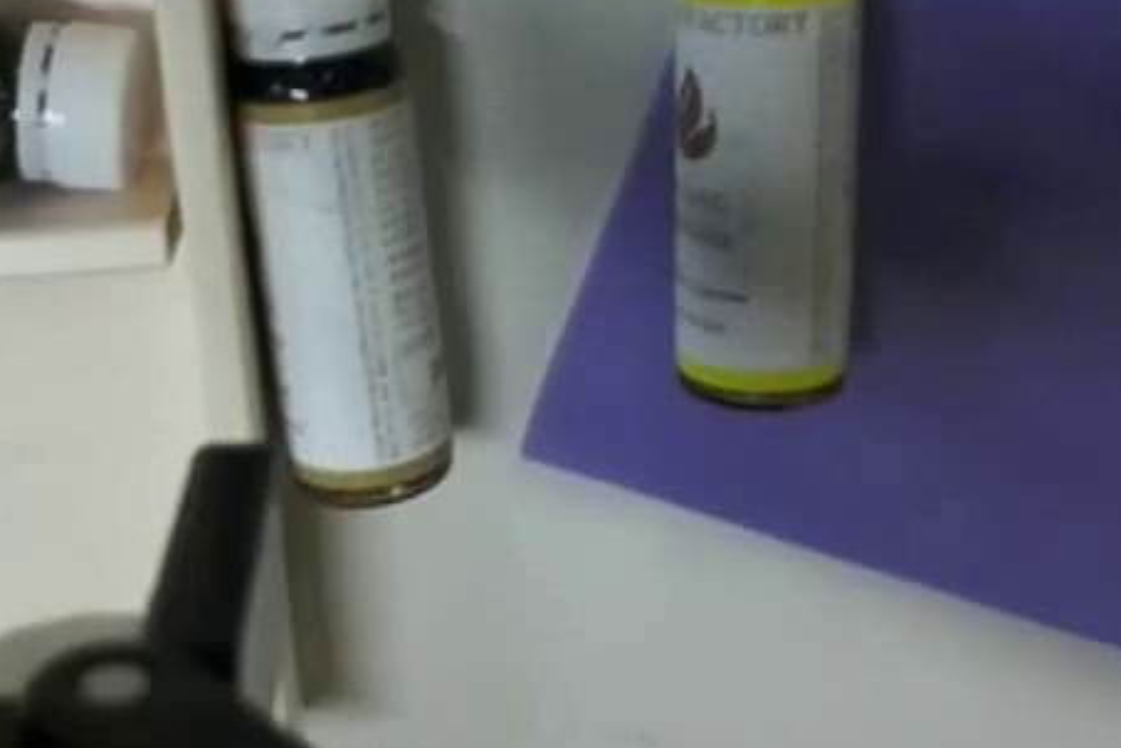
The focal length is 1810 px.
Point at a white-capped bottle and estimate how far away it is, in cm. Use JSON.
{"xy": [334, 174], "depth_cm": 23.6}
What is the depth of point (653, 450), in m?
0.275
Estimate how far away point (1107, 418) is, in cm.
27.3
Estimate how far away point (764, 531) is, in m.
0.280
